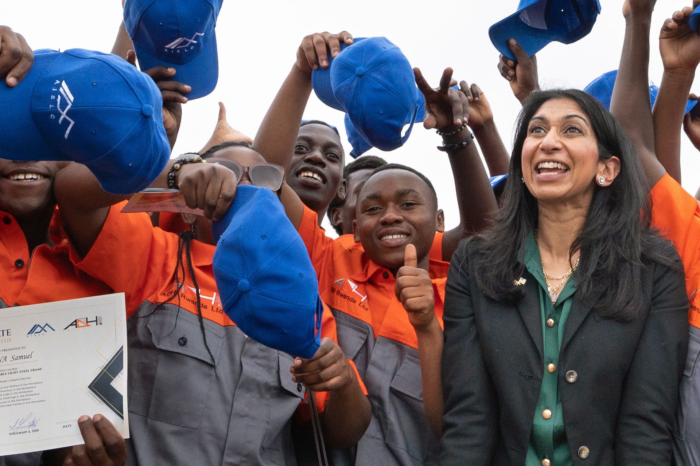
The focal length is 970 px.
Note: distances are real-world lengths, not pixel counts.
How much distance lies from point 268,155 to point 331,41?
555mm

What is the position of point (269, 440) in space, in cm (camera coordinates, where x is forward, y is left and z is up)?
(322, 26, -68)

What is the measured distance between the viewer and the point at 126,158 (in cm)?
240

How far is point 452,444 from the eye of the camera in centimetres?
274

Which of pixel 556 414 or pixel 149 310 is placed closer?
pixel 556 414

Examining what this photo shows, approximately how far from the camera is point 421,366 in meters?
3.21

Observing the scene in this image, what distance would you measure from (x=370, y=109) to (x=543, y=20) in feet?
3.42

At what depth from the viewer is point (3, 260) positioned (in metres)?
3.22

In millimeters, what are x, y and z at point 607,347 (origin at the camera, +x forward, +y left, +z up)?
(2708, -731, -325)

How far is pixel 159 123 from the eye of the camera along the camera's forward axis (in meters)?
2.54

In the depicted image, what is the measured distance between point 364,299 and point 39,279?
1.16 metres

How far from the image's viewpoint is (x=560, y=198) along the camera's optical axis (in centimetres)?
300

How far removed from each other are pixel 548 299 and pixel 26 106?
4.99ft

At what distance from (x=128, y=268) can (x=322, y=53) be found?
1.22 metres

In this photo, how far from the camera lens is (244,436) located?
3162 mm

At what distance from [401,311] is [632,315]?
1108 millimetres

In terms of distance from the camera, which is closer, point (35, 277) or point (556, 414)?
point (556, 414)

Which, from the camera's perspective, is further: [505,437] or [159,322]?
[159,322]

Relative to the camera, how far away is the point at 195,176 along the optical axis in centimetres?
277

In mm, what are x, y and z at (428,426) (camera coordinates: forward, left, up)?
(3434, -281, -687)

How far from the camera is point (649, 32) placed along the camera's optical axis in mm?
3456
